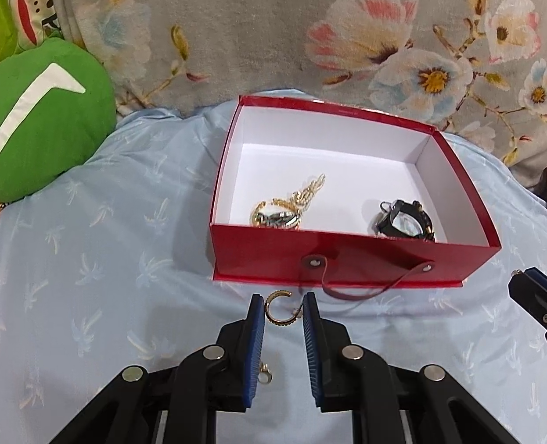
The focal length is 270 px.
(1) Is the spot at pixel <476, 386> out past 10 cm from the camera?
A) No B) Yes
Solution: B
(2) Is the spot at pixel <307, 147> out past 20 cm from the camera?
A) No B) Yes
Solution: B
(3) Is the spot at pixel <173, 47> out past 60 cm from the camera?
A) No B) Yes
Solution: A
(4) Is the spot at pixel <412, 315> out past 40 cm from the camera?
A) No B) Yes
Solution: A
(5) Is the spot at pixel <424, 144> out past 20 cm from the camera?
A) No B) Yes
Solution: B
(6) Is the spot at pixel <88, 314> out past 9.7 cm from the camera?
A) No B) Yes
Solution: B
